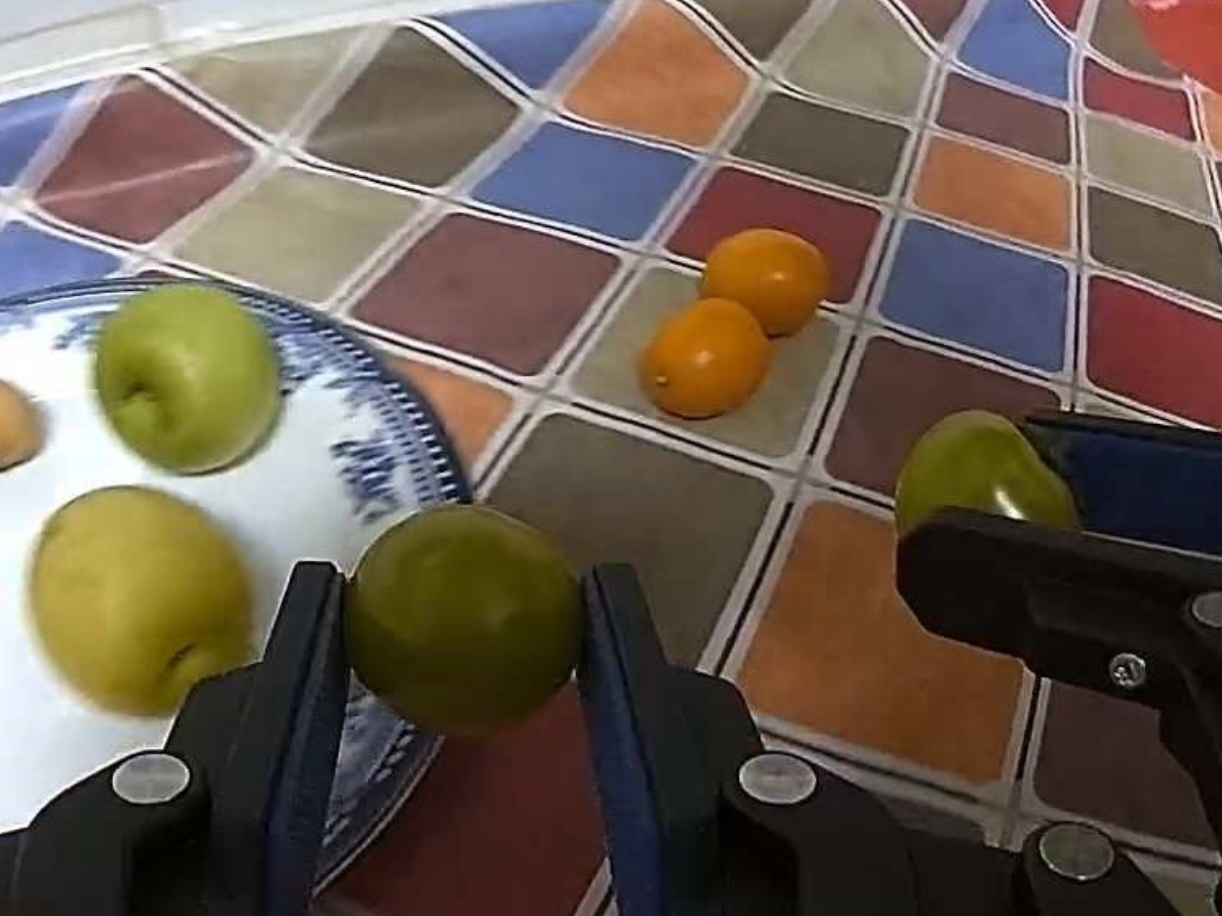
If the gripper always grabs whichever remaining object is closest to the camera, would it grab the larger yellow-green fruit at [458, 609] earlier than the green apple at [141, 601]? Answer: Yes
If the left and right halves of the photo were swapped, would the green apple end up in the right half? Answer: Yes
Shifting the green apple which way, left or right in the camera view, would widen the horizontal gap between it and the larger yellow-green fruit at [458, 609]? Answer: Left
